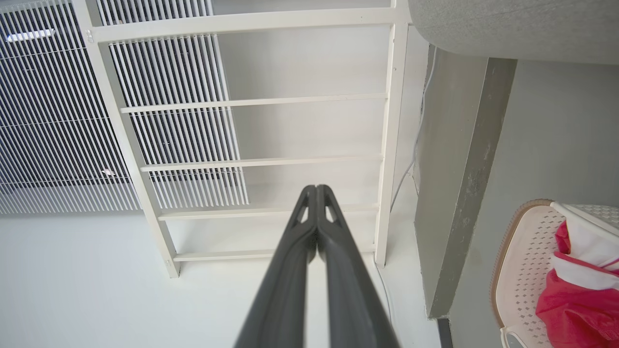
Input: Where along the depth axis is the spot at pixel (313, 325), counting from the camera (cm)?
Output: 87.1 centimetres.
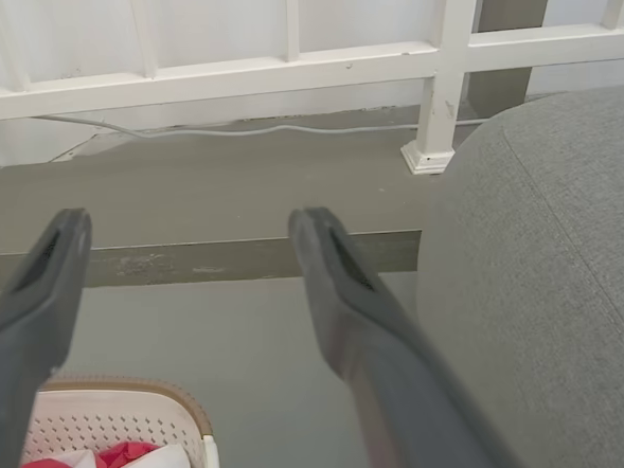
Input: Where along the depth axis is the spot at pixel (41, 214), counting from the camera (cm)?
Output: 74.6 centimetres.
